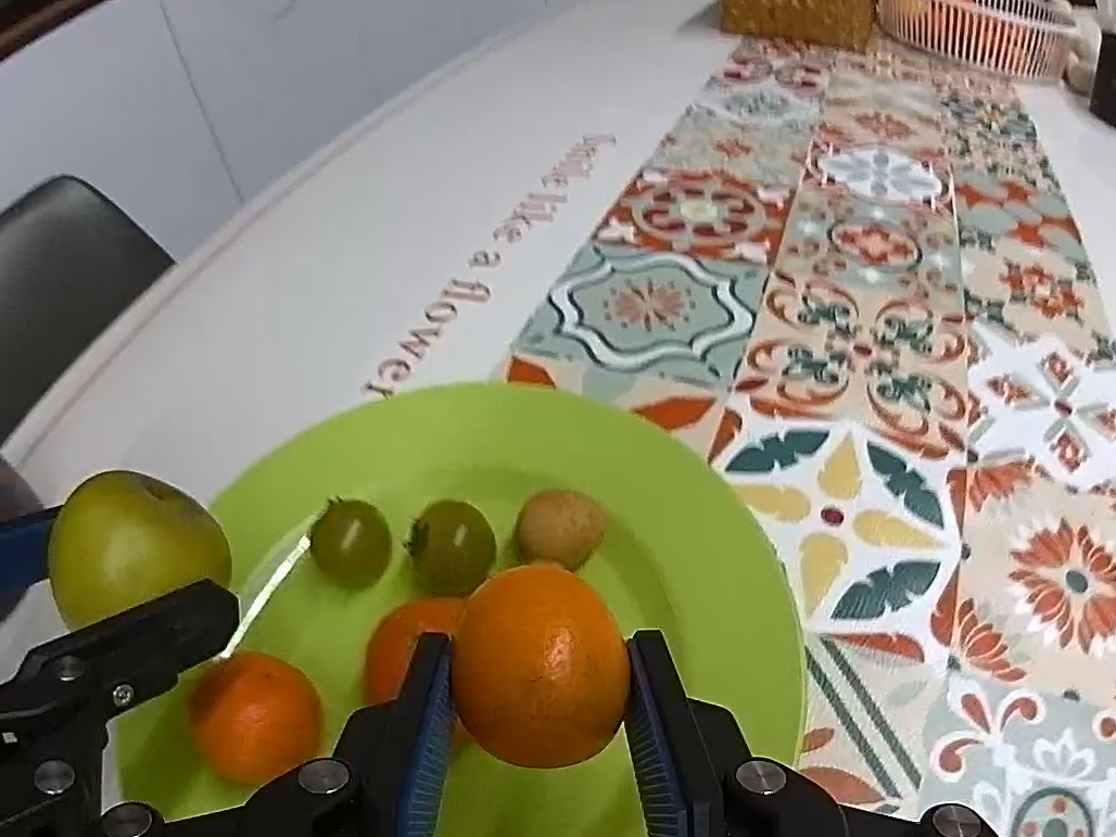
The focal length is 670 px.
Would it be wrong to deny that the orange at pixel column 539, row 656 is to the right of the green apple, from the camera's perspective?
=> yes
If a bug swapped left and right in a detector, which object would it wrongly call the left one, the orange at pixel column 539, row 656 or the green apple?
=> the orange
